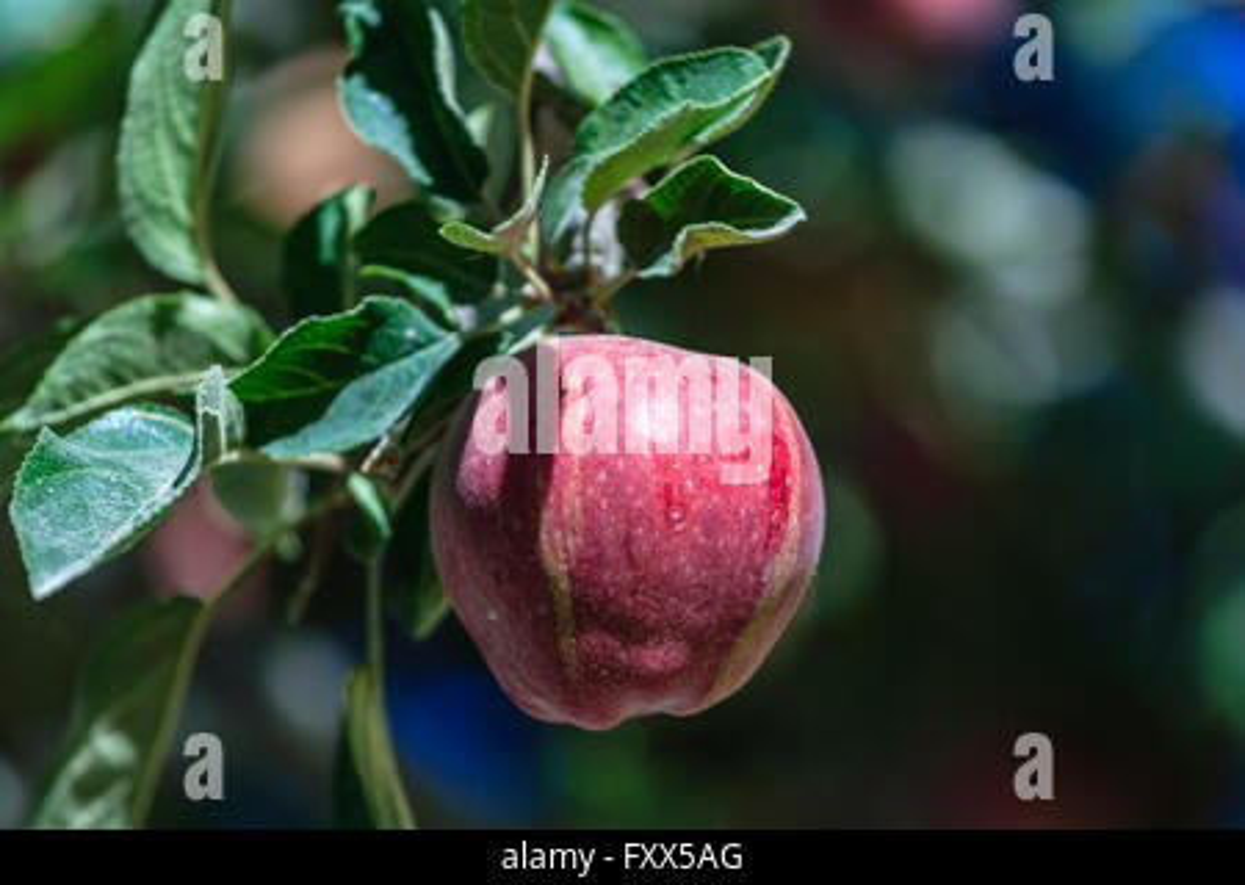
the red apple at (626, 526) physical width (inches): 3.0
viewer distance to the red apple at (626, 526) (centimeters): 49.7
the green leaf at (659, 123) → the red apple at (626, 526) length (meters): 0.075
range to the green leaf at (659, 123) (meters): 0.481
